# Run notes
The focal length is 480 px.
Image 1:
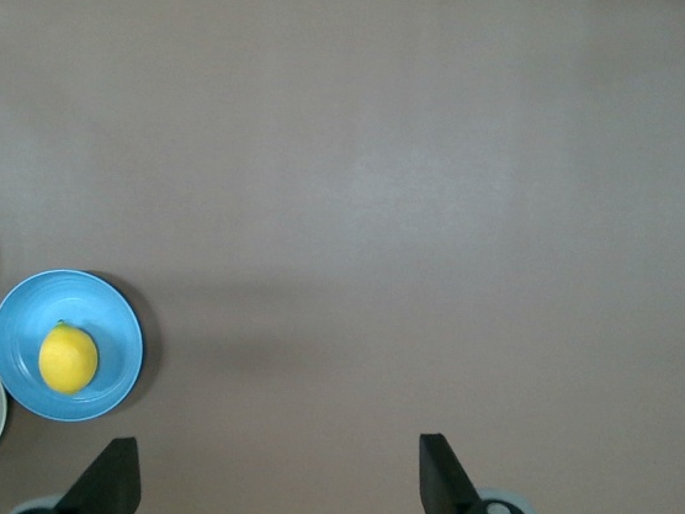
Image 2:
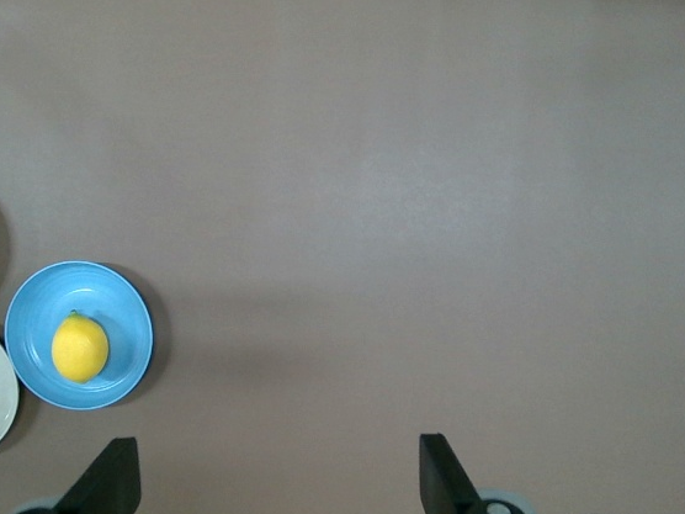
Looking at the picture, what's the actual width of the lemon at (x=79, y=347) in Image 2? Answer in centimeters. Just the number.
6.8

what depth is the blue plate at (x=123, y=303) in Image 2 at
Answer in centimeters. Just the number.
63.5

